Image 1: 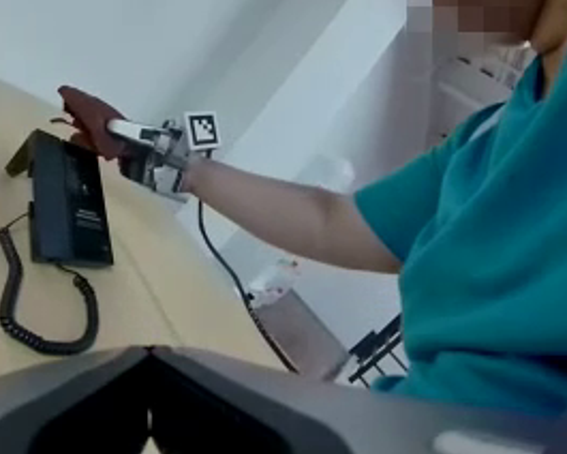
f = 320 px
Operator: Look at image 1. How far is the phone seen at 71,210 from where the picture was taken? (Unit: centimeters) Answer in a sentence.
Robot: The range from the camera to the phone seen at 71,210 is 34.0 cm.
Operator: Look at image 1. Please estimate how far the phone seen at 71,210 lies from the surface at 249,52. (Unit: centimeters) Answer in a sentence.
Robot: distance from the phone seen at 71,210 to the surface at 249,52 is roughly 108.3 cm
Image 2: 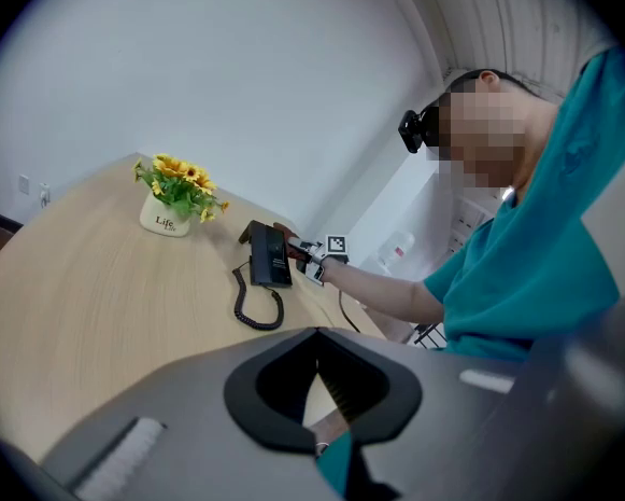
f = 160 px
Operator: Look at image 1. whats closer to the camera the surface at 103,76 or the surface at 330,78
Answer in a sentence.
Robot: Between the surface at 103,76 and the surface at 330,78, the lens is nearest to the surface at 103,76.
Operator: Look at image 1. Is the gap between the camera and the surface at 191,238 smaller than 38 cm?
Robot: No
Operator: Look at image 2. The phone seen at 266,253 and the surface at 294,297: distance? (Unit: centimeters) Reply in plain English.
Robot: Straight-line distance, the phone seen at 266,253 to the surface at 294,297: 14.6 cm.
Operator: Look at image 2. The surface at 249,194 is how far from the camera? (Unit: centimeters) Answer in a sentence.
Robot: From the lens, the surface at 249,194 is about 89.1 cm away.
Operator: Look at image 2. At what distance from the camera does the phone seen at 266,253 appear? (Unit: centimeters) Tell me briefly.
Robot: The phone seen at 266,253 sits 42.6 cm from the camera.
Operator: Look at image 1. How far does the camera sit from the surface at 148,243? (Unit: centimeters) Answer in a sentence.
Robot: By my estimate, the surface at 148,243 is 57.2 cm from the camera.
